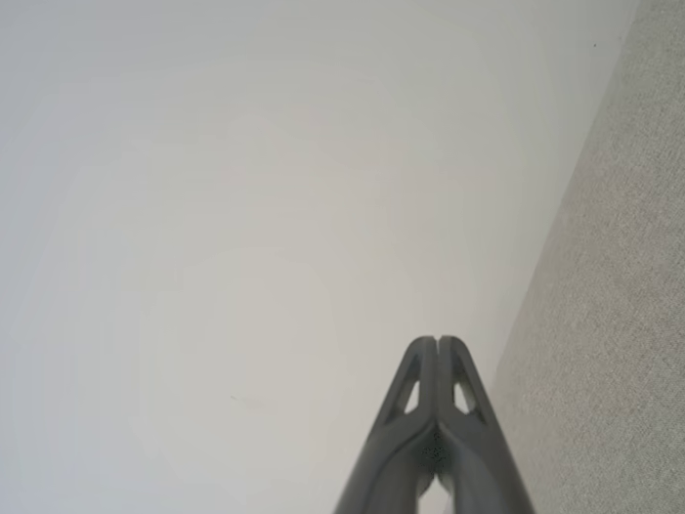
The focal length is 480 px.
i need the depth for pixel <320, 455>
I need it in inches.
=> 30.8in
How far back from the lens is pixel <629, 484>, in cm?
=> 18.0cm
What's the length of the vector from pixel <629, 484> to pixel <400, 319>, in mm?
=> 493mm
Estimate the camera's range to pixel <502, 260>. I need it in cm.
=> 61.9cm
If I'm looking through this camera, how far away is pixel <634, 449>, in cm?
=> 18.1cm
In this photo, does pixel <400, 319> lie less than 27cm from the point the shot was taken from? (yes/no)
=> no
